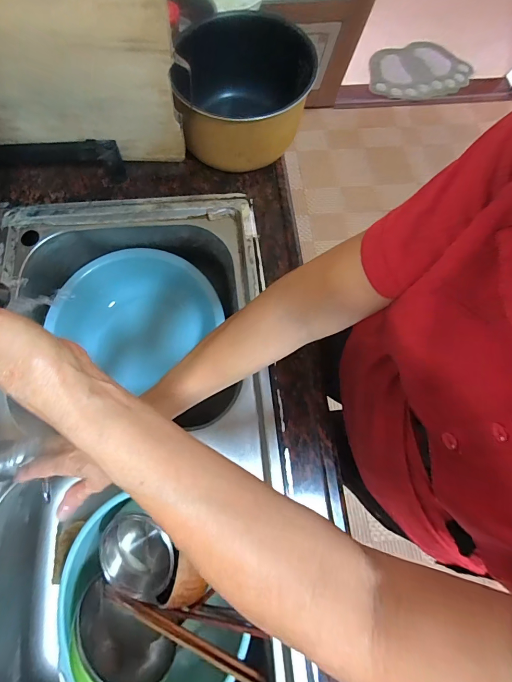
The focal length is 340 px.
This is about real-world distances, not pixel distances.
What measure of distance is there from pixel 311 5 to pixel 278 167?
4.155ft

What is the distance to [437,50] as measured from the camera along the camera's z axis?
1.959 m

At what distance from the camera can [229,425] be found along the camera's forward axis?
50.7cm

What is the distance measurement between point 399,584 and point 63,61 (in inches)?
22.11

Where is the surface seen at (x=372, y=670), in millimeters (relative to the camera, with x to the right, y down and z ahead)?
(54, 162, 216)

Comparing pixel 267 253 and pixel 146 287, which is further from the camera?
pixel 146 287

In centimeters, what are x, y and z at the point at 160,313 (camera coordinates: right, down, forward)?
(-21.0, -6.5, 71.1)

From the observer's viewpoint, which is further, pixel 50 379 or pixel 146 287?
pixel 146 287

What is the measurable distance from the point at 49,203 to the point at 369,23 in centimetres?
205.4

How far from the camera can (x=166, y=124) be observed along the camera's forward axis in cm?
43.9

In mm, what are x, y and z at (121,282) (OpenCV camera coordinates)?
(-276, -121, 649)

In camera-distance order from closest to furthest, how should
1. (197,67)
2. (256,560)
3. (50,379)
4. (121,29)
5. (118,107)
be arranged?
1. (50,379)
2. (256,560)
3. (121,29)
4. (118,107)
5. (197,67)

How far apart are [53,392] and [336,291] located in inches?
8.91

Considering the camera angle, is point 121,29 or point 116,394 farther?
point 121,29

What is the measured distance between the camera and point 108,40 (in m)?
0.299

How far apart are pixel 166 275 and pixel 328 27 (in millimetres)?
1458

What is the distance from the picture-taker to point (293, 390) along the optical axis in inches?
21.18

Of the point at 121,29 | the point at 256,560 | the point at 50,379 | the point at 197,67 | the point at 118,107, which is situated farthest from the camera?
the point at 197,67

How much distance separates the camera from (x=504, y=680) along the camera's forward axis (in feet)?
0.641

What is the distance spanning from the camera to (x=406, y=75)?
1845 millimetres

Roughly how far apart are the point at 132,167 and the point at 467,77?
2.362 meters

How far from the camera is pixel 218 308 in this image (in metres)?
0.632

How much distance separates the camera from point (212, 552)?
211 millimetres
